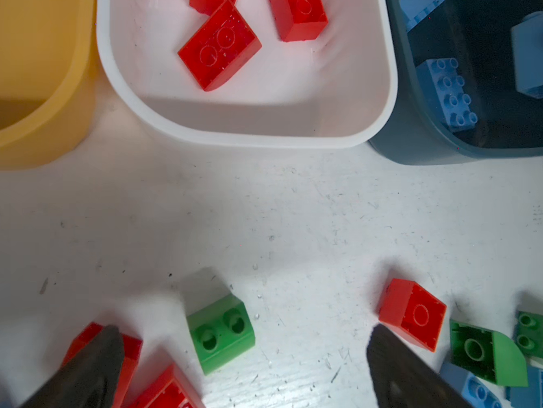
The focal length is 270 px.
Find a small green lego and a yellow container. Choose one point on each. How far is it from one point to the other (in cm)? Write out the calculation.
Small green lego: pixel (221, 327), depth ≈ 14.5 cm
Yellow container: pixel (10, 56), depth ≈ 16.8 cm
Difference in the image plane ≈ 19.5 cm
Depth difference = 16.8 - 14.5 = 2.3 cm
Distance = sqrt(difference in the image plane^2 + depth difference^2) = sqrt(19.5^2 + 2.3^2) = 19.6 cm
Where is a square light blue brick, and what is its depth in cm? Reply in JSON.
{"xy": [541, 399], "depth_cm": 20.0}
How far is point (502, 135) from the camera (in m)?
0.246
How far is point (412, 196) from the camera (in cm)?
23.2
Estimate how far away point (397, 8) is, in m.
0.175
